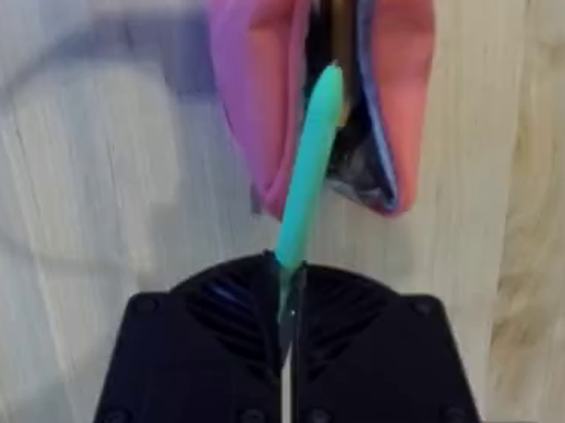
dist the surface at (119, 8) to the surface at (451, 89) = 18 centimeters.
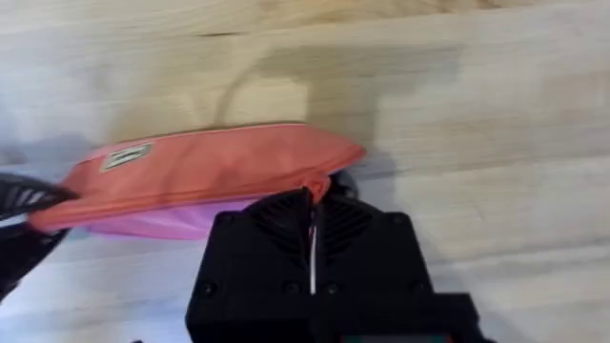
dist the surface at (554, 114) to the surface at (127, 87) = 37 centimeters.
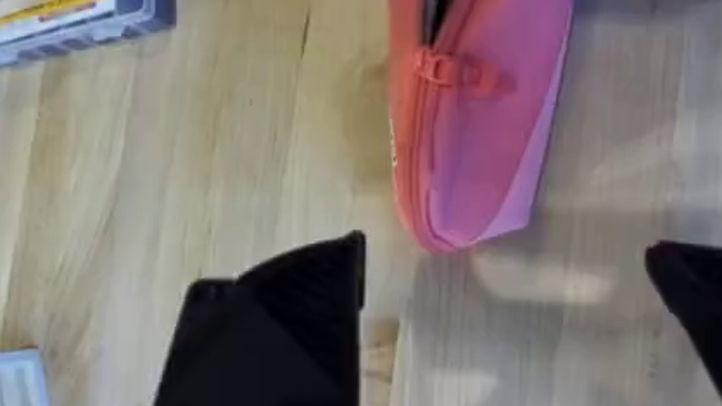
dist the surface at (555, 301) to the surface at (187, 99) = 29 centimeters.
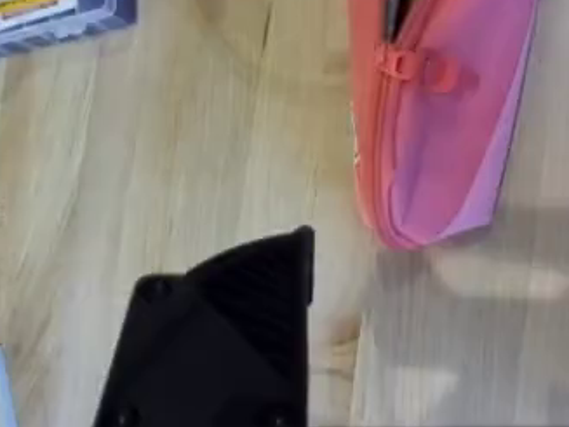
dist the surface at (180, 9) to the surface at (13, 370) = 29 centimeters.
